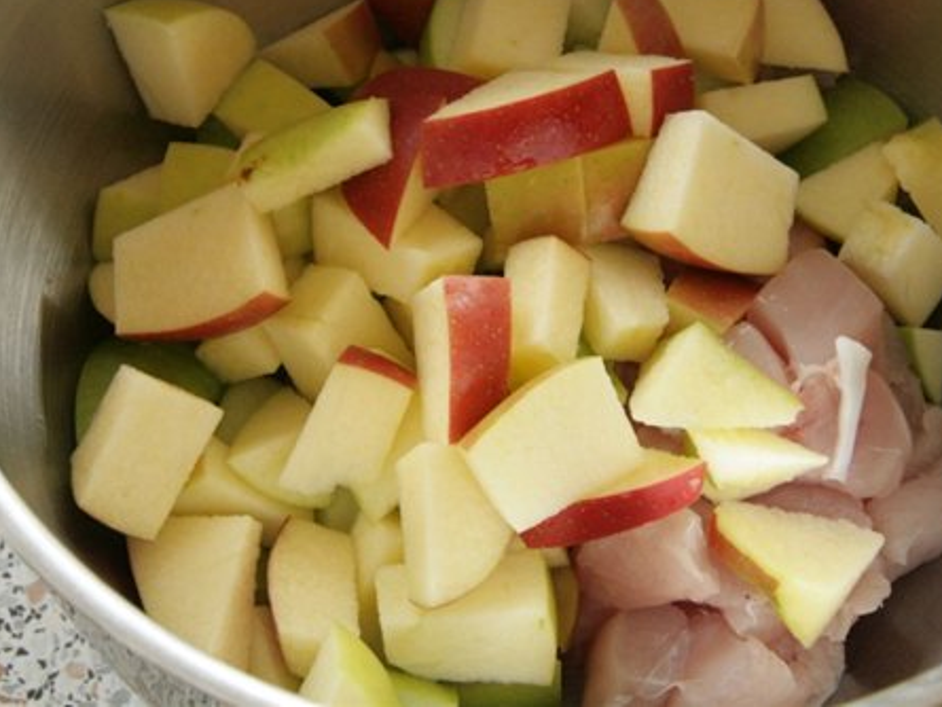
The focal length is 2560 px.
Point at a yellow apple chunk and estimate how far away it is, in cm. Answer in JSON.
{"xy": [553, 443], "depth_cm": 44.2}
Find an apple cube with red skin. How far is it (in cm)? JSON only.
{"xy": [521, 125], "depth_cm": 46.6}
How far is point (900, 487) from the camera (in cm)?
47.2
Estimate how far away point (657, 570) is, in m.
0.449
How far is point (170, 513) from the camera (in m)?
0.450
